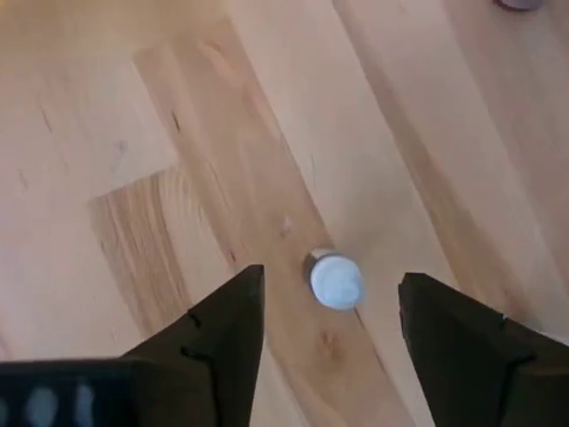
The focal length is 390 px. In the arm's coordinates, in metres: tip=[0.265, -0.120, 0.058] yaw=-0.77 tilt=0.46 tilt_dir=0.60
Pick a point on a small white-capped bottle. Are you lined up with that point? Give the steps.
Small white-capped bottle: at (336, 281)
Where the gripper would land: (326, 280)
Gap right in the picture ≈ 0.003 m
Gap up in the picture ≈ 0.000 m
Picture right, in the arm's axes = (cos(yaw), sin(yaw)) = (cos(-0.77), sin(-0.77)) = (0.718, -0.696)
Picture up, in the arm's axes = (-sin(yaw), cos(yaw)) = (0.696, 0.718)
Move = gap right × picture right + gap up × picture up = 0.003 × (0.718, -0.696) + 0.000 × (0.696, 0.718) = (0.002, -0.002) m
Goal = tip + move = (0.265, -0.120) + (0.002, -0.002) = (0.267, -0.122) m
Length of the move = √(0.002² + (-0.002)²) = 0.003 m
Lined up (within 0.02 m)? 0.003 < 0.02, so yes
